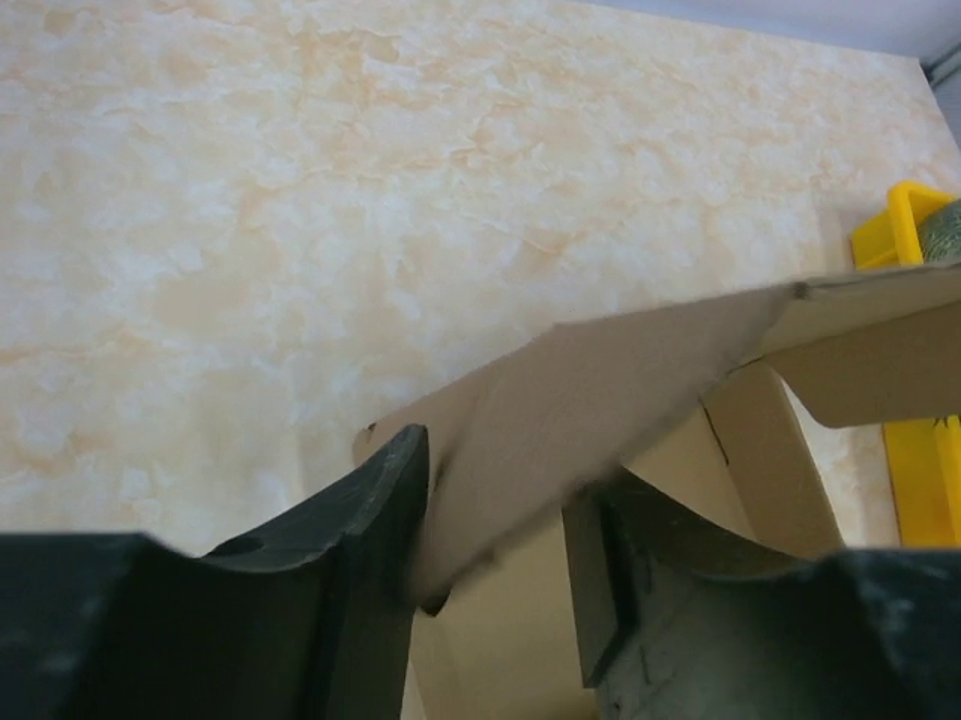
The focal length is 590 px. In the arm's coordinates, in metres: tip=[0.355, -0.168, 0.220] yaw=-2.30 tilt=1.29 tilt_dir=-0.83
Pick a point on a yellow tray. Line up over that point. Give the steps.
Yellow tray: at (922, 446)
Spot straight below the gripper: (380, 529)
Offset right in the picture: about 0.386 m
Offset up in the picture: about 0.070 m
Picture right, in the arm's axes = (cos(yaw), sin(yaw)) = (cos(-2.30), sin(-2.30)) = (-0.666, -0.746)
Picture up, in the arm's axes = (-sin(yaw), cos(yaw)) = (0.746, -0.666)
Move = offset right * picture right + offset up * picture up = 0.386 * (-0.666, -0.746) + 0.070 * (0.746, -0.666) = (-0.205, -0.335) m
Goal = tip + move = (0.355, -0.168) + (-0.205, -0.335) = (0.150, -0.503) m
Distance to move = sqrt((-0.205)^2 + (-0.335)^2) = 0.393 m
Lined up to begin with (within 0.02 m)? 0.393 >= 0.02, so no
